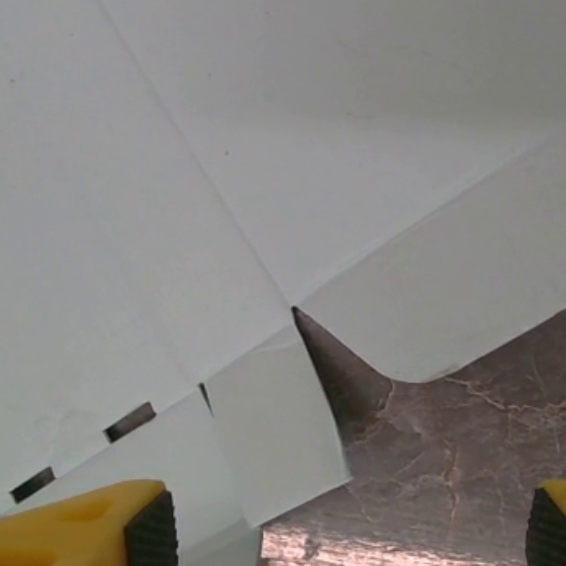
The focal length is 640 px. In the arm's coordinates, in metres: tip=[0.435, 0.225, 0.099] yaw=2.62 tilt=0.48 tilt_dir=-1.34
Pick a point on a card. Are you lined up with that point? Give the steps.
Card: pixel (309, 94)
Where the gripper would land: (451, 371)
Offset right in the image ~ -0.038 m
Offset up in the image ~ 0.073 m
Image right, in the arm's axes = (cos(yaw), sin(yaw)) = (cos(2.62), sin(2.62)) = (-0.867, 0.498)
Image up, in the arm's axes = (-sin(yaw), cos(yaw)) = (-0.498, -0.867)
Move = offset right * image right + offset up * image up = -0.038 * (-0.867, 0.498) + 0.073 * (-0.498, -0.867) = (-0.003, -0.082) m
Target = tip + move = (0.435, 0.225) + (-0.003, -0.082) = (0.432, 0.143) m
Distance to move = sqrt((-0.003)**2 + (-0.082)**2) = 0.082 m
Lined up (within 0.02 m)? 0.082 >= 0.02, so no
